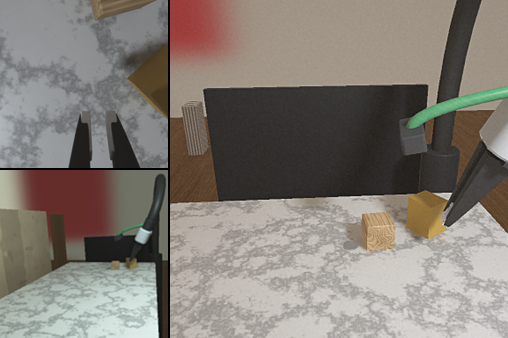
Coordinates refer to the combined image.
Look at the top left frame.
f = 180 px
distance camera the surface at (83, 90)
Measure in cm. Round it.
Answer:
17 centimetres.
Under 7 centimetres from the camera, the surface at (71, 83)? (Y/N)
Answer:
N.
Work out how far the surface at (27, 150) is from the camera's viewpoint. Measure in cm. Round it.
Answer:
18 centimetres.
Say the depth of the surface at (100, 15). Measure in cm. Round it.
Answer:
13 centimetres.
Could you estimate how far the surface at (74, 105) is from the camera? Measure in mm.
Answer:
175 millimetres.
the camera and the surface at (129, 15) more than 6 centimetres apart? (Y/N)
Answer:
Y.
